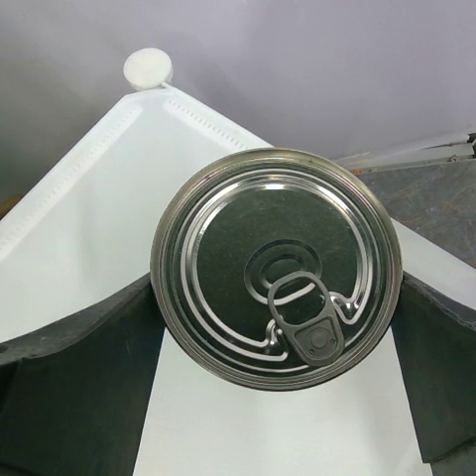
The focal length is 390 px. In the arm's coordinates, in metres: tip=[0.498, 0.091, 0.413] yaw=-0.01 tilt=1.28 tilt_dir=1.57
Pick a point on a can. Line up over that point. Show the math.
Can: pixel (277, 258)
Spot straight below the gripper: (277, 283)
Error right in the image ≈ 0.000 m
Error up in the image ≈ 0.000 m
Image right, in the arm's axes = (cos(yaw), sin(yaw)) = (cos(-0.01), sin(-0.01)) = (1.000, -0.010)
Image up, in the arm's axes = (-sin(yaw), cos(yaw)) = (0.010, 1.000)
Move = error right · image right + error up · image up = 0.000 · (1.000, -0.010) + 0.000 · (0.010, 1.000) = (0.000, 0.000) m
Target = tip + move = (0.498, 0.091) + (0.000, 0.000) = (0.498, 0.091) m
Length of the move = √(0.000² + 0.000²) = 0.000 m
Lined up already (within 0.02 m)? 0.000 < 0.02, so yes
